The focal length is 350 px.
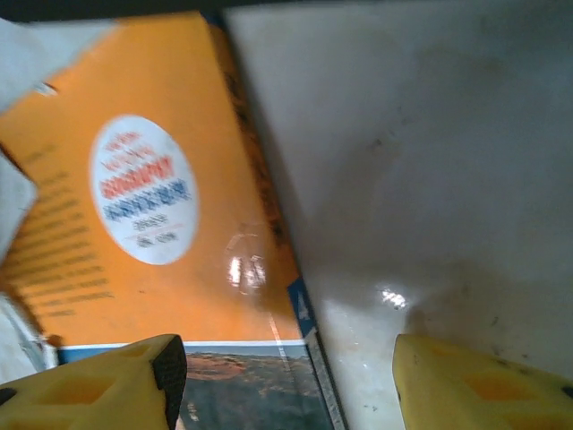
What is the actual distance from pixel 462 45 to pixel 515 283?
5.3 centimetres

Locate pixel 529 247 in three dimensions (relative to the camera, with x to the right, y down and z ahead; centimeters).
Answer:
(5.3, 0.6, 7.6)

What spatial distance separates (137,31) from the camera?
100 millimetres

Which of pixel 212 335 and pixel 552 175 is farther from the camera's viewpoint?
pixel 212 335

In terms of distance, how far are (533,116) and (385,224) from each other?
0.038m

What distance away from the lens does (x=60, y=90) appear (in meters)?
0.122

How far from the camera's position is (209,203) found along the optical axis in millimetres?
104

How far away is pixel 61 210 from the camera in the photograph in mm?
139

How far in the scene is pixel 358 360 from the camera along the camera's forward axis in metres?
0.104

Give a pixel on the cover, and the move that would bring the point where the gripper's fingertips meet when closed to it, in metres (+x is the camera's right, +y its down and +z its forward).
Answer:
(180,224), offset (-0.034, -0.034, 0.018)

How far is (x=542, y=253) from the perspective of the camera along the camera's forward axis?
2.96 inches

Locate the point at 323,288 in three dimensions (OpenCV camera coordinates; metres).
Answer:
(0.011, 0.020, 0.103)

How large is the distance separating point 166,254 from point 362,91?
0.262 feet

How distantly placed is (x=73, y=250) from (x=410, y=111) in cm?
13.6

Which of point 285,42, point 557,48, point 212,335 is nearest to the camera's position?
point 557,48

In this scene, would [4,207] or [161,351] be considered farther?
[4,207]

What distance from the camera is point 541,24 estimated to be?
0.066 meters

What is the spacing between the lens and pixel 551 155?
0.070 meters
